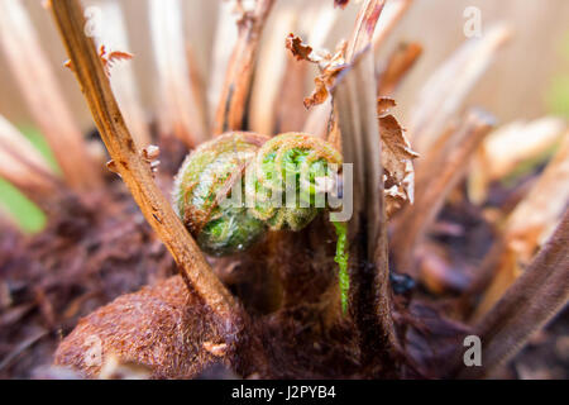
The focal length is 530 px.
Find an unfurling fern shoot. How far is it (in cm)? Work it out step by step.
Pixel: (257, 191)
Endpoints: (175, 189), (330, 190)
Size in the image = sqrt((330 - 175)^2 + (190 - 189)^2) = 155 px
True size: about 4.0 cm
Depth = focal length * true size / size in the image = 530 * 4.0 / 155 = 13.7 cm
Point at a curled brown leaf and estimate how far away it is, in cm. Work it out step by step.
Pixel: (395, 157)
Endpoints: (386, 98), (401, 206)
Size in the image = sqrt((401 - 386)^2 + (206 - 98)^2) = 109 px
True size: about 2.7 cm
Depth = focal length * true size / size in the image = 530 * 2.7 / 109 = 13.1 cm
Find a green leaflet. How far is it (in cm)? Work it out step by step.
Pixel: (343, 262)
Endpoints: (340, 223), (344, 313)
Size in the image = sqrt((344 - 340)^2 + (313 - 223)^2) = 90 px
True size: about 2.2 cm
Depth = focal length * true size / size in the image = 530 * 2.2 / 90 = 13.0 cm
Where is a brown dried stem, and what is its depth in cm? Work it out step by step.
Pixel: (367, 214)
Endpoints: (362, 55), (382, 373)
Size in the image = sqrt((382 - 362)^2 + (373 - 55)^2) = 319 px
True size: about 7.4 cm
Depth = focal length * true size / size in the image = 530 * 7.4 / 319 = 12.3 cm
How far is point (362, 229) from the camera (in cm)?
12.5
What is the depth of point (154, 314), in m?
0.143
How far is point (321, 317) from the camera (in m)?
0.153
